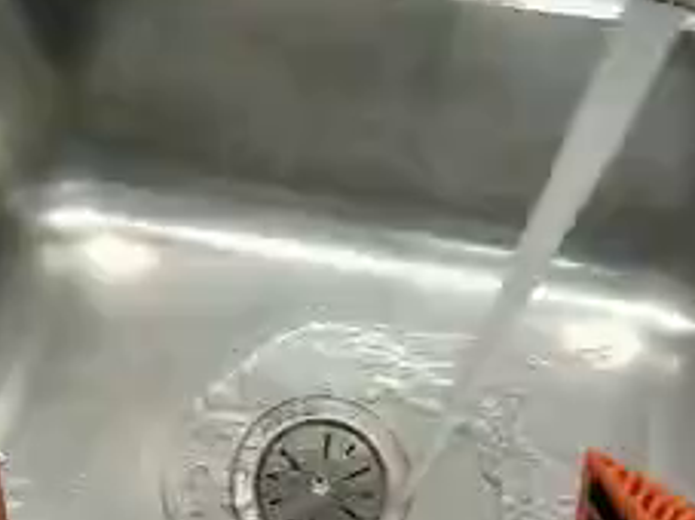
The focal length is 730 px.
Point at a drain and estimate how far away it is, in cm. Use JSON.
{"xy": [313, 475], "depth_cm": 45.6}
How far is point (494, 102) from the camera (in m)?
0.37
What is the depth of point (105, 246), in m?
0.49
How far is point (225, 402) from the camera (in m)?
0.47
